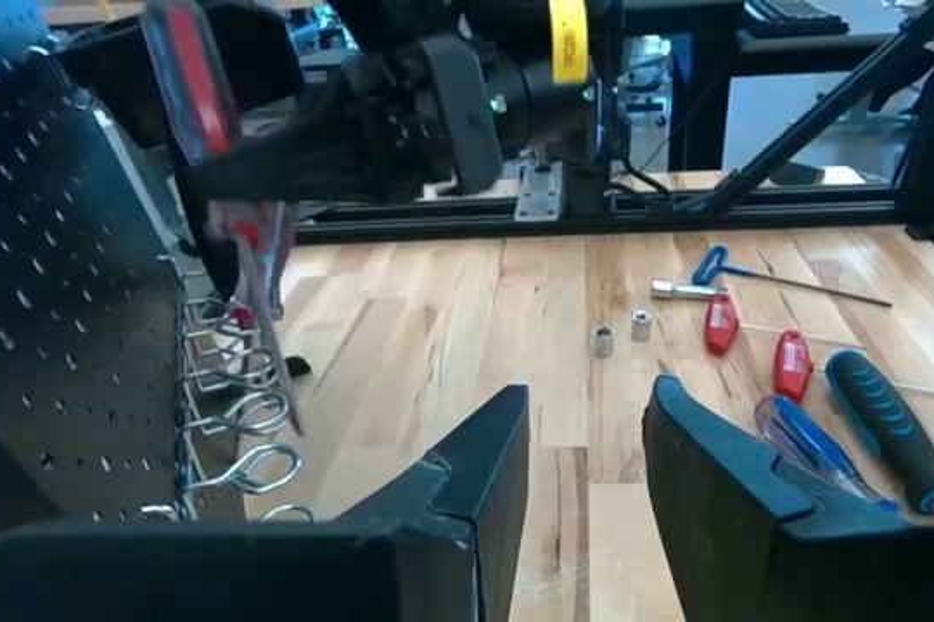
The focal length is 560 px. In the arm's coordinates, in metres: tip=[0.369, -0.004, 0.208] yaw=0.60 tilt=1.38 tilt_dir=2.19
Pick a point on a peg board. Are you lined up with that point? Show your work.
Peg board: at (44, 355)
Going straight down, the gripper lands: below the image
Offset right in the image ≈ -0.160 m
Offset up in the image ≈ 0.051 m
Image right, in the arm's axes = (cos(yaw), sin(yaw)) = (cos(0.60), sin(0.60)) = (0.825, 0.565)
Image up, in the arm's axes = (-sin(yaw), cos(yaw)) = (-0.565, 0.825)
Move = offset right × image right + offset up × image up = -0.160 × (0.825, 0.565) + 0.051 × (-0.565, 0.825) = (-0.161, -0.048) m
New position = tip + move = (0.369, -0.004) + (-0.161, -0.048) = (0.208, -0.052) m
Distance to move = √((-0.161)² + (-0.048)²) = 0.168 m
Lined up (within 0.02 m)? 0.168 ≥ 0.02, so no
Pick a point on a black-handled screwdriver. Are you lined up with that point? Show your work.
Black-handled screwdriver: at (882, 417)
Going straight down, the gripper lands: below the image
Offset right in the image ≈ 0.190 m
Offset up in the image ≈ 0.182 m
Image right, in the arm's axes = (cos(yaw), sin(yaw)) = (cos(0.60), sin(0.60)) = (0.825, 0.565)
Image up, in the arm's axes = (-sin(yaw), cos(yaw)) = (-0.565, 0.825)
Move = offset right × image right + offset up × image up = 0.190 × (0.825, 0.565) + 0.182 × (-0.565, 0.825) = (0.054, 0.257) m
New position = tip + move = (0.369, -0.004) + (0.054, 0.257) = (0.423, 0.253) m
Distance to move = √(0.054² + 0.257²) = 0.263 m
Lined up (within 0.02 m)? 0.263 ≥ 0.02, so no
